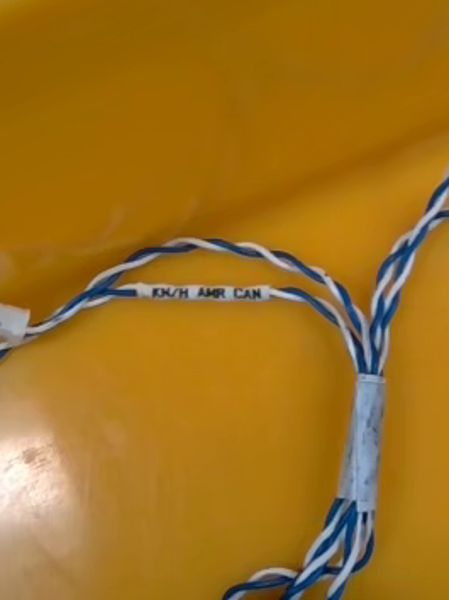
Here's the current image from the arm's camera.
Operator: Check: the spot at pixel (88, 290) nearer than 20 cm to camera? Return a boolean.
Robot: True
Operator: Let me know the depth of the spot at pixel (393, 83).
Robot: 9.8 cm.
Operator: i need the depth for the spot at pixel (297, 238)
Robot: 11.7 cm.
